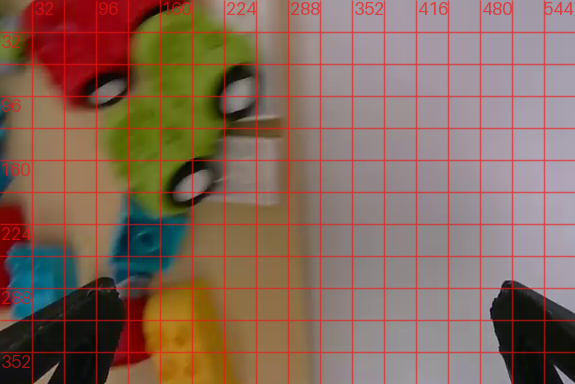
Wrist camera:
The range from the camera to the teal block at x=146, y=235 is 203 millimetres.
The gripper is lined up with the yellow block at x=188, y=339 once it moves 60 millimetres left and 95 millimetres down.
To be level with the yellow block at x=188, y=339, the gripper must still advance 66 millimetres.
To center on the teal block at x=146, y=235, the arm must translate left.
